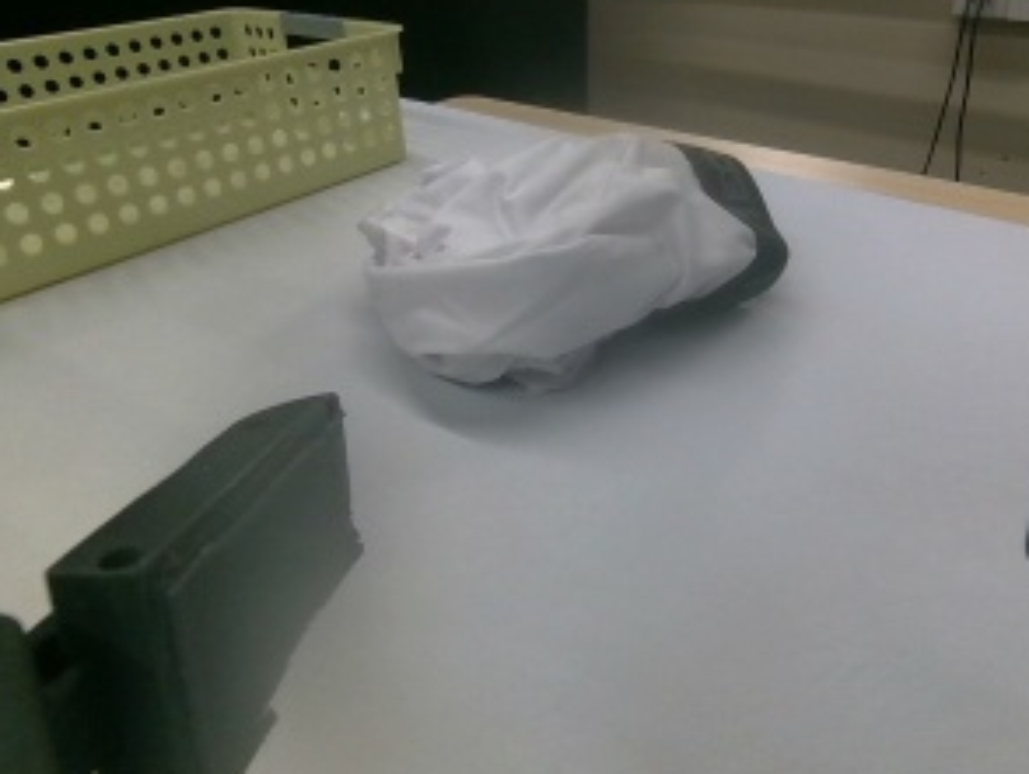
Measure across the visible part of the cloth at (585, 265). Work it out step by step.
True size ≈ 14.6 cm
Edges: (361, 231), (717, 285)
Size in pixels = sqrt((717 - 361)^2 + (285 - 231)^2) = 360 px
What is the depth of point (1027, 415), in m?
0.263
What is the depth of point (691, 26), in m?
1.536
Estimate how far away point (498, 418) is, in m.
0.271
